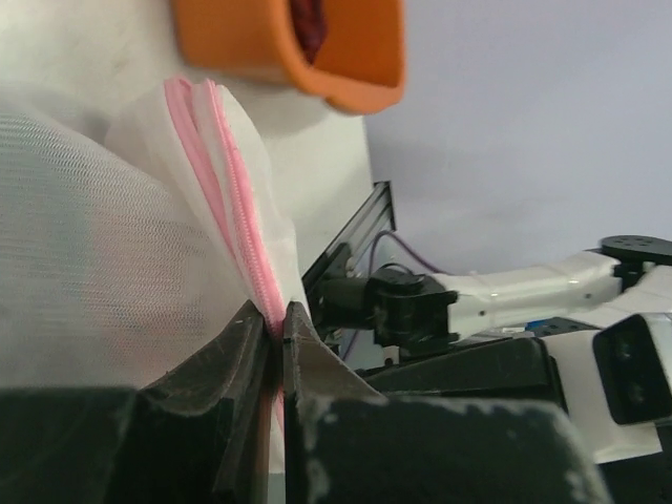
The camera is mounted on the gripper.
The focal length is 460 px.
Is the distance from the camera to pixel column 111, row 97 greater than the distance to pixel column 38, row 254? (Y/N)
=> Y
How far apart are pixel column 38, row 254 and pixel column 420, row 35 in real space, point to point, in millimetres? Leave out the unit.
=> 638
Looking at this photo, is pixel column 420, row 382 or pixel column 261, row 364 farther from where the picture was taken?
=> pixel column 420, row 382
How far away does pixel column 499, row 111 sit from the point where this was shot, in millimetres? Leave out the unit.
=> 676
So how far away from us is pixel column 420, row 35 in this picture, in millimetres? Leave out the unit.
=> 663
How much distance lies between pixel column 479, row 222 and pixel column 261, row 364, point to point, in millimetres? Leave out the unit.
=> 707
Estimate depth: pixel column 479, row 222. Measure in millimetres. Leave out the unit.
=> 765
